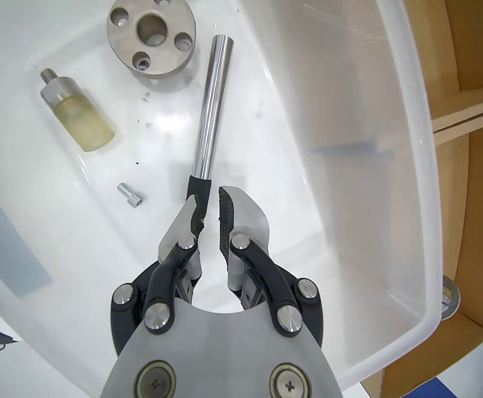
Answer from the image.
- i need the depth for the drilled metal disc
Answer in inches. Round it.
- It's 5 in away.
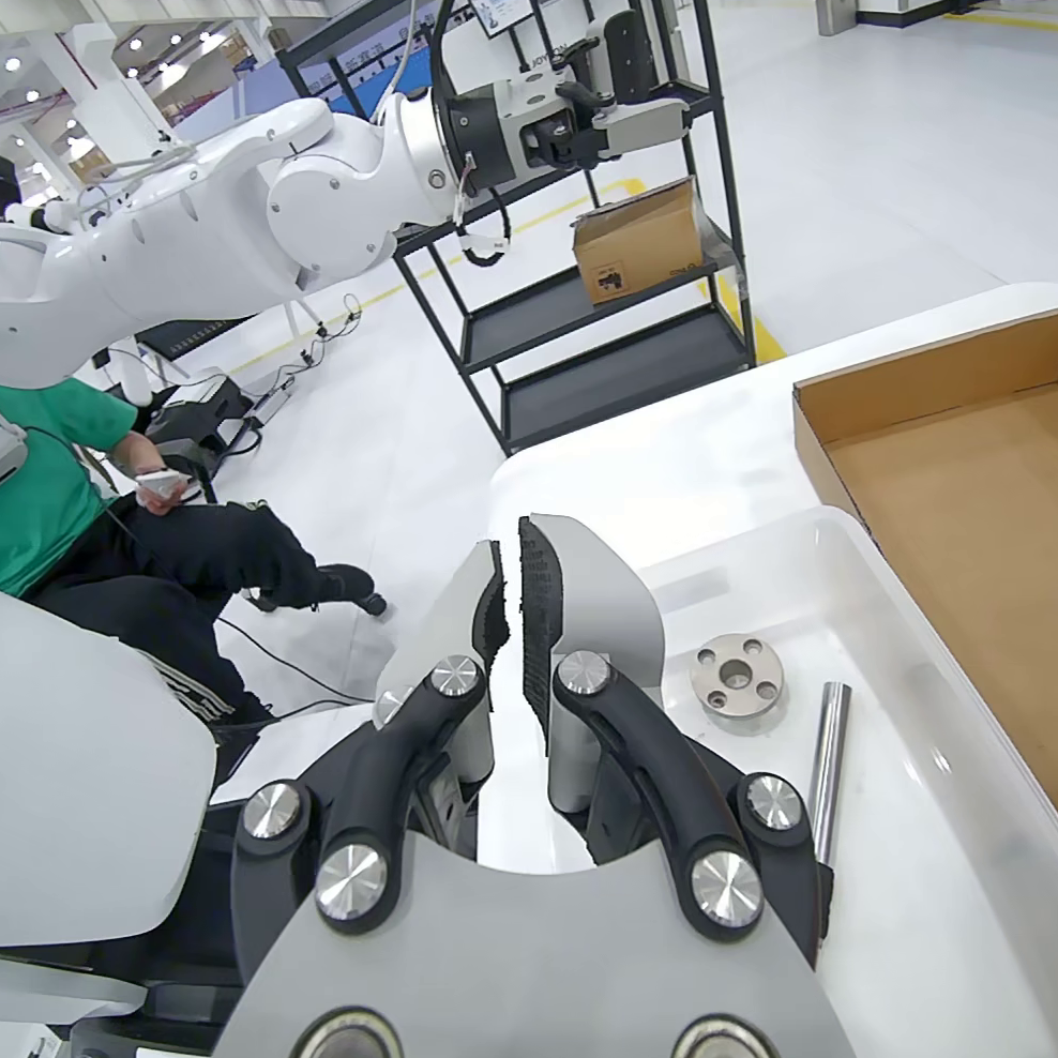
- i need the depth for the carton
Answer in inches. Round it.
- It's 45 in away.
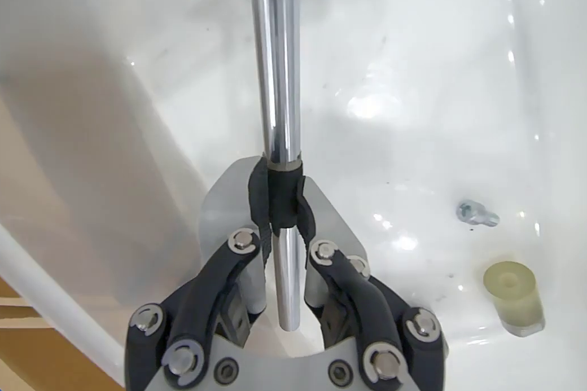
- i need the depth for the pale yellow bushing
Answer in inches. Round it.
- It's 6 in away.
